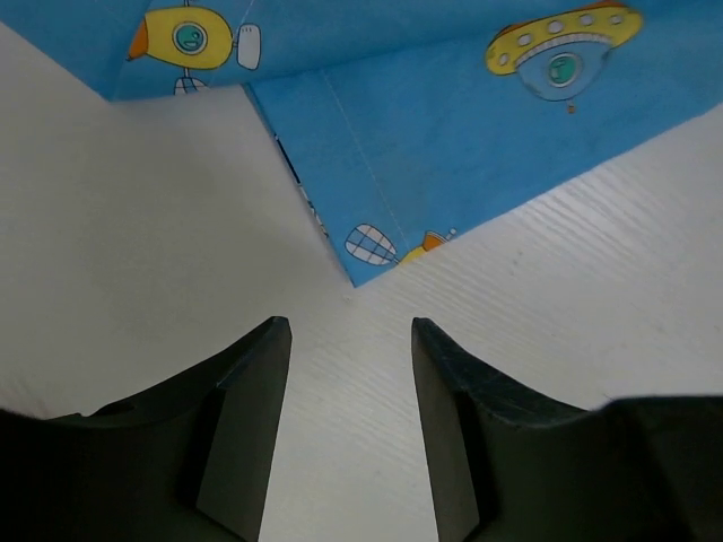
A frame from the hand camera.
**Question:** Is it the case that the spot at x=180, y=99 is closer to the camera than the spot at x=499, y=278? (Y/N)
**Answer:** Y

**Question:** Is it the case that the spot at x=199, y=404 is closer to the camera than the spot at x=470, y=84? (Y/N)
**Answer:** Y

**Question:** Is it the case that the spot at x=51, y=308 is closer to the camera than the spot at x=296, y=481? (Y/N)
**Answer:** Y

**Question:** At what distance from the camera does the spot at x=575, y=153 appear?
**Answer:** Estimated at 193 millimeters.

